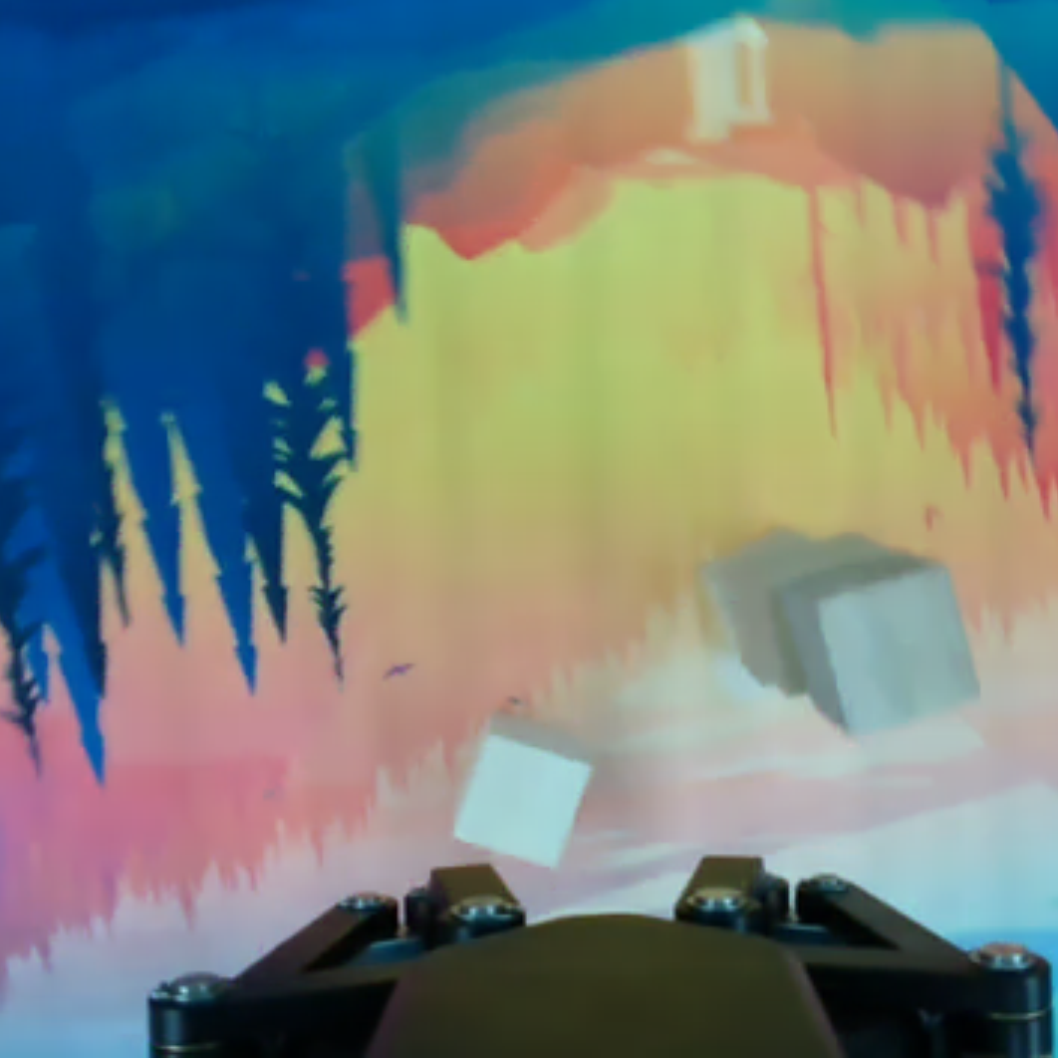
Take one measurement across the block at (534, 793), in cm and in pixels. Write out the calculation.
True size: about 3.0 cm
Edge pixels: (474, 772), (578, 808)
Size in the image = sqrt((578 - 474)^2 + (808 - 772)^2) = 110 px
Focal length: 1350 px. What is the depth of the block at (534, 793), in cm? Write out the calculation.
Distance = focal length * true size / size in the image = 1350 * 3.0 / 110 = 36.8 cm
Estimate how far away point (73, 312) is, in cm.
36.9
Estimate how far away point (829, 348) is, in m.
0.393
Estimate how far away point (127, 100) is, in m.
0.365
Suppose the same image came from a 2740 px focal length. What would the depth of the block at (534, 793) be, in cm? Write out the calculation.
Distance = focal length * true size / size in the image = 2740 * 3.0 / 110 = 74.7 cm
